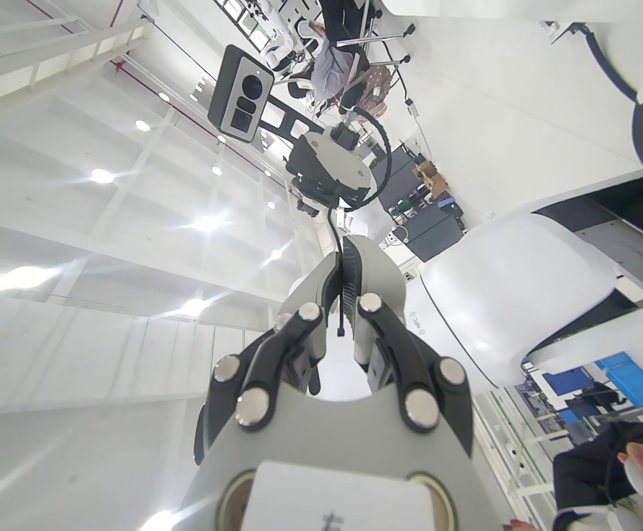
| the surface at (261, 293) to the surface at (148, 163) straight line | 3.73 m |
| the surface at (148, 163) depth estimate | 4.85 m |
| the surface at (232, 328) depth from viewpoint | 4.63 m |
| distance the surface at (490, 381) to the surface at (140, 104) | 7.99 m |
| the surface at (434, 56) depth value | 1.79 m |
